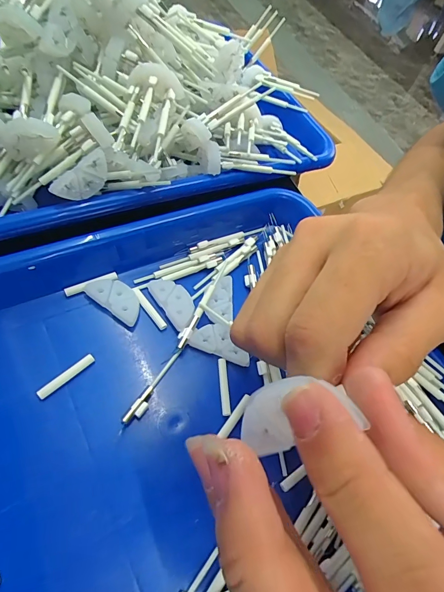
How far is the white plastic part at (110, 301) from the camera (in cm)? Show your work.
Opposite edges: (87, 284), (136, 322)
Actual span ≈ 4.0 cm
Apparent span = √((136 − 87)² + (322 − 284)²) = 62 px
Focal length ≈ 350 px
Distance from the camera = focal length × actual span / apparent span = 350 × 4.0 / 62 = 22.6 cm
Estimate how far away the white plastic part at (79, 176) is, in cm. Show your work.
Opposite edges: (50, 193), (103, 151)
Actual span ≈ 4.2 cm
Apparent span = √((103 − 50)² + (193 − 151)²) = 68 px
Distance from the camera = focal length × actual span / apparent span = 350 × 4.2 / 68 = 21.6 cm
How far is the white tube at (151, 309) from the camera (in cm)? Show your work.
Opposite edges: (133, 288), (165, 329)
Actual span ≈ 3.4 cm
Apparent span = √((165 − 133)² + (329 − 288)²) = 52 px
Distance from the camera = focal length × actual span / apparent span = 350 × 3.4 / 52 = 22.9 cm
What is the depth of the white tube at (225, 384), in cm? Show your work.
Opposite edges: (221, 358), (227, 416)
Actual span ≈ 3.5 cm
Apparent span = √((227 − 221)² + (416 − 358)²) = 58 px
Distance from the camera = focal length × actual span / apparent span = 350 × 3.5 / 58 = 21.1 cm
